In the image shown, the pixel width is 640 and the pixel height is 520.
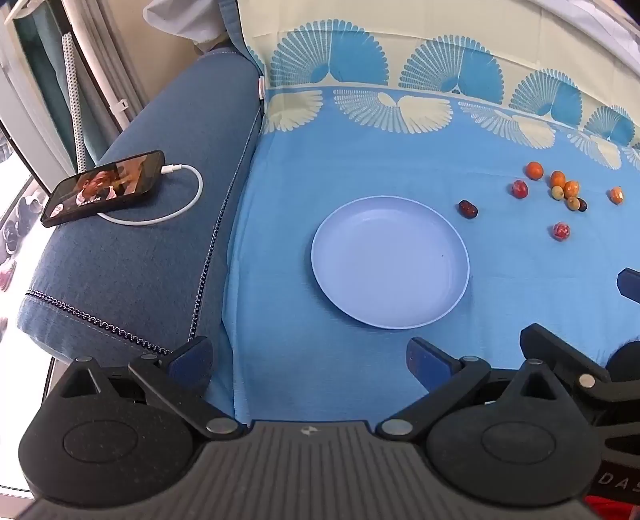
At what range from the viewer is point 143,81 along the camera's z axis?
0.738 meters

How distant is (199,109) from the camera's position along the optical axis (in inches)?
15.17

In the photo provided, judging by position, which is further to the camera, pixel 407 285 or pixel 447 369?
pixel 407 285

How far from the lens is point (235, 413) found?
267 millimetres

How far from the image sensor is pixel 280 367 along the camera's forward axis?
30.6cm

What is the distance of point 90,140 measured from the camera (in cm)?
58.7

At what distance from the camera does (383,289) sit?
346 mm

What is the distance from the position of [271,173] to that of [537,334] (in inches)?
17.76

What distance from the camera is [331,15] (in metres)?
0.453

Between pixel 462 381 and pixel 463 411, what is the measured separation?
0.060 ft

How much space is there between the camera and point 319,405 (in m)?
0.282

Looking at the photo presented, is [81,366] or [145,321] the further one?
[145,321]

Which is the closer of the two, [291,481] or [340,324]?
[291,481]

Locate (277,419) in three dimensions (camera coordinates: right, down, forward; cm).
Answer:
(-3.5, 15.6, 27.5)

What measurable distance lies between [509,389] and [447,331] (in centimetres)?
26.4

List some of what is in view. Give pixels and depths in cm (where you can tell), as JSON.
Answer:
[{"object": "phone", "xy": [104, 187], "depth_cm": 25.2}, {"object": "blue patterned cloth", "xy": [360, 160], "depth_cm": 48.9}, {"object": "dark date", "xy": [467, 208], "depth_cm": 39.4}, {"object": "pale blue plate", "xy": [390, 262], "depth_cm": 36.6}, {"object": "white charging cable", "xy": [201, 187]}, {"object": "red fruit", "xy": [519, 188], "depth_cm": 39.7}]

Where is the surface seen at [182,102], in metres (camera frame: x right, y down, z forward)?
(-0.204, -0.260, 0.386)

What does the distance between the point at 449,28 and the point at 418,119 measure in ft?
0.806
